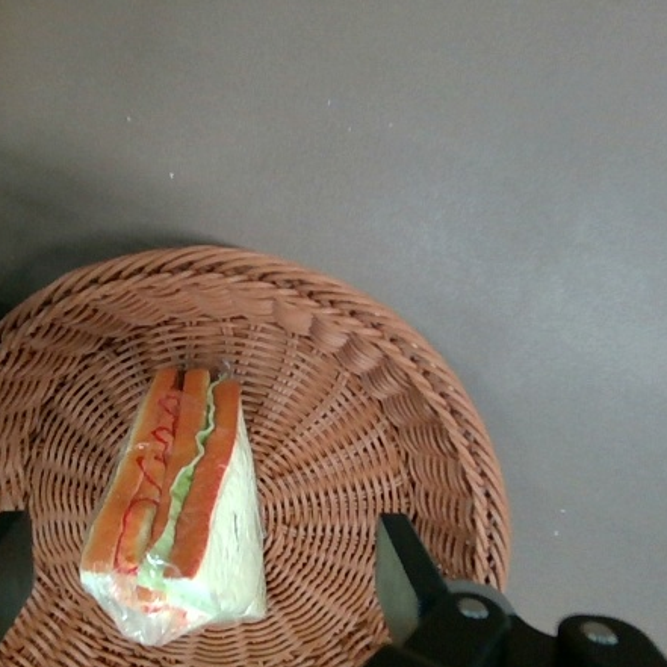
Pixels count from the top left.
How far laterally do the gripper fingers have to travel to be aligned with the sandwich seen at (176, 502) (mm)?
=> 17 mm to the left
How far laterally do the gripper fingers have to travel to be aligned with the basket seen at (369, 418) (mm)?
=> 76 mm to the right
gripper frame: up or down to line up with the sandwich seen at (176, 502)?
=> Down
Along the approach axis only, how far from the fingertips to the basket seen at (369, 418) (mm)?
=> Approx. 148 mm
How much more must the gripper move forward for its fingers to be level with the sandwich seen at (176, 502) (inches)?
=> Approx. 2.5 in
